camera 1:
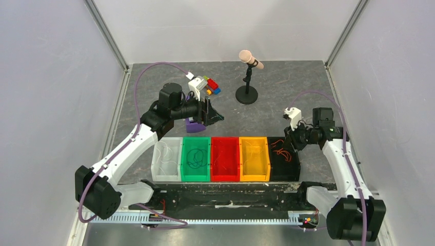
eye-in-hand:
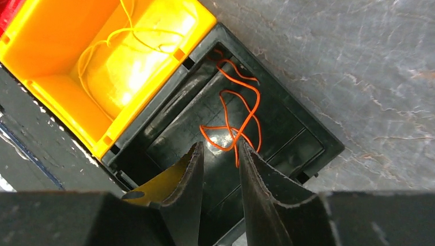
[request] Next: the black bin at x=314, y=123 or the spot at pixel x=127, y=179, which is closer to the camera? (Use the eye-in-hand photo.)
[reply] The black bin at x=314, y=123.
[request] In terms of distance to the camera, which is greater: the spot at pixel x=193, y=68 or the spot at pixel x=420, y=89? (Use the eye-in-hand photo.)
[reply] The spot at pixel x=420, y=89.
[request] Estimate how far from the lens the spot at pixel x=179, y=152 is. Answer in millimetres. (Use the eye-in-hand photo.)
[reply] 269 mm.
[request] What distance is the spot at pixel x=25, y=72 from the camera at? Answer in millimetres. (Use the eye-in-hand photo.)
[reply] 227 mm.
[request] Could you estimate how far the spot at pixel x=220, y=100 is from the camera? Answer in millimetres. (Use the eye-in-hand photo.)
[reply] 249 mm.
